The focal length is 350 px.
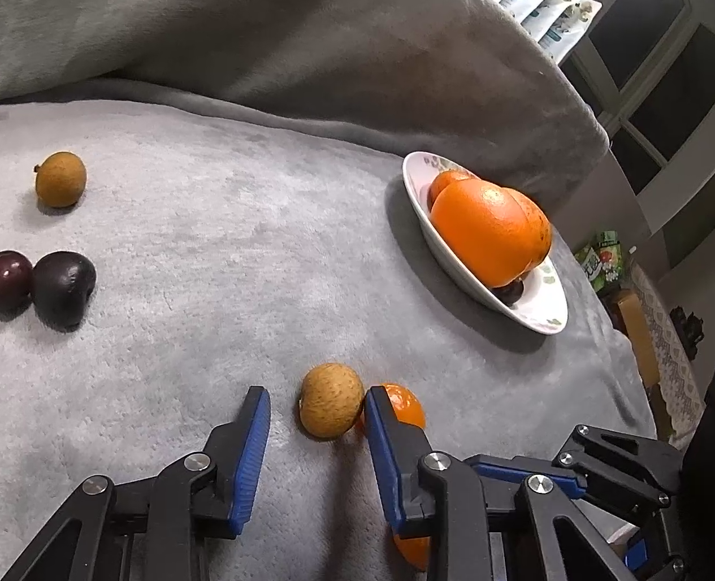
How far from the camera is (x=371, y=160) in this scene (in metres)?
0.278

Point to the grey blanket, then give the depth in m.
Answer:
(212,248), 0.146 m

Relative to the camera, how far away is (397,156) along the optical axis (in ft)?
1.032

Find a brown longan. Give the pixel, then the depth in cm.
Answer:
(331, 409), 11.3 cm

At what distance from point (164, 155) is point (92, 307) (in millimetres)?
104

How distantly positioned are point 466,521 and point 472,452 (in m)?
0.107

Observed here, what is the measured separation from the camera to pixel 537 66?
0.279m

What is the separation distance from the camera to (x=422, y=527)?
0.208 ft

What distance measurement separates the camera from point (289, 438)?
115 millimetres

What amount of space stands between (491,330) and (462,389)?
6.4cm

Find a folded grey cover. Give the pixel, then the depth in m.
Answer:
(212, 16), 0.156 m

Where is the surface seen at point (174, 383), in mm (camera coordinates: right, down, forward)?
(-62, 32, 104)

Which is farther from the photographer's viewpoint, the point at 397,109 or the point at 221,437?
the point at 397,109

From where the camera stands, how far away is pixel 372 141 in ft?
1.010

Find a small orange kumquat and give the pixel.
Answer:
(402,406)

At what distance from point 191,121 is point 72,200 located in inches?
4.39

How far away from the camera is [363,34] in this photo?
0.211m

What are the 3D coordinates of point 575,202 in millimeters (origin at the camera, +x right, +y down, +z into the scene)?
(438, -177, 579)

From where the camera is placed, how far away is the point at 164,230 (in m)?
0.137

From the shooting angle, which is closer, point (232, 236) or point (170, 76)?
point (232, 236)
